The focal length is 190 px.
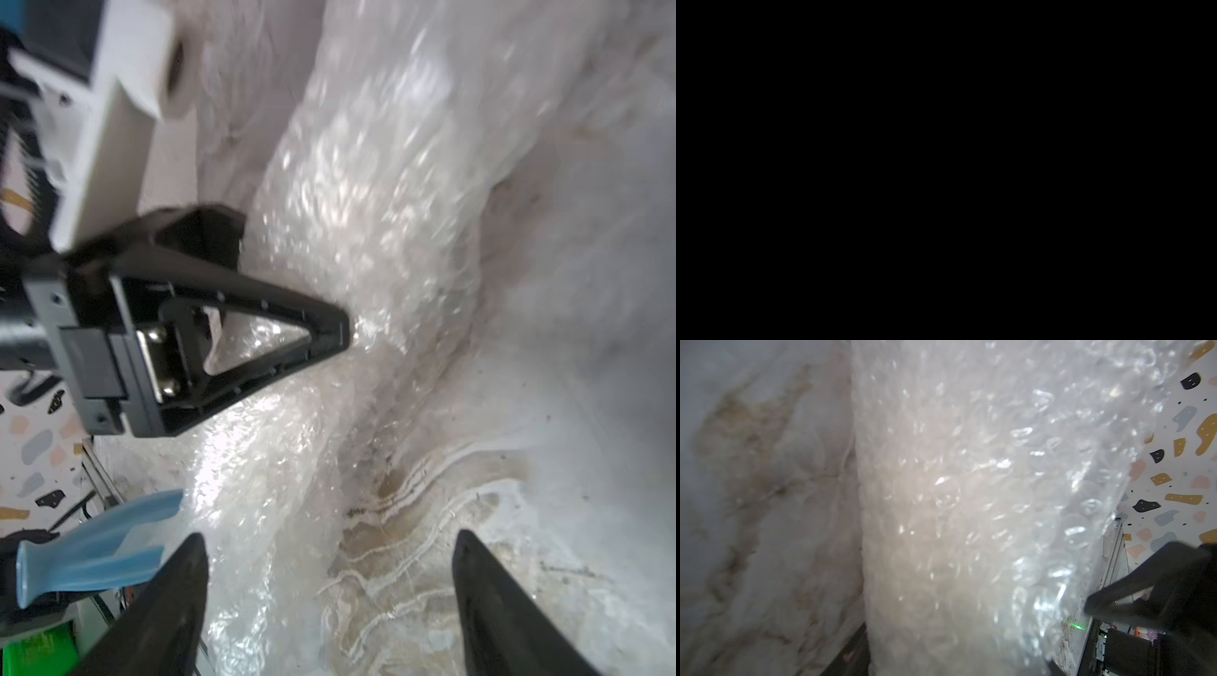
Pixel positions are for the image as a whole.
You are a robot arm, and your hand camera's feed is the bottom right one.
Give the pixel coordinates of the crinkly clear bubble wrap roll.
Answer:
(971, 514)

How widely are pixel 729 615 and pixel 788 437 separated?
0.07 m

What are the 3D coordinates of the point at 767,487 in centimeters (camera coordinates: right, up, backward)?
(-7.2, 0.9, -7.6)

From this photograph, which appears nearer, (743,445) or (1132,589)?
(743,445)

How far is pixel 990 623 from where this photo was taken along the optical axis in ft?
0.22

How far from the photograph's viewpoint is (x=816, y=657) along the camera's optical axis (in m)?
0.08

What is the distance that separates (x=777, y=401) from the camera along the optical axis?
79 mm

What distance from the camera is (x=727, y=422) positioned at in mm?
70

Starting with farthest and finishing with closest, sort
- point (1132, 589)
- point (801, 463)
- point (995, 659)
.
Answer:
1. point (1132, 589)
2. point (801, 463)
3. point (995, 659)

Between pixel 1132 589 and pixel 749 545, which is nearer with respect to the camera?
pixel 749 545

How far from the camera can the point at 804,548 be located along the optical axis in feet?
0.27

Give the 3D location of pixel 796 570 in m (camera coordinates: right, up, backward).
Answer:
(-0.064, -0.024, -0.081)

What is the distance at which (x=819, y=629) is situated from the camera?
85mm

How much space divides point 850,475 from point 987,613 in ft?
0.28

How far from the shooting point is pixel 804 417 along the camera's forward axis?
84 mm

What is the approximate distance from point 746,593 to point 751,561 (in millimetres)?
11

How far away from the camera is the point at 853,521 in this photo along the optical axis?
0.09 meters

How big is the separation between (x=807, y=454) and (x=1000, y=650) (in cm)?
10.8
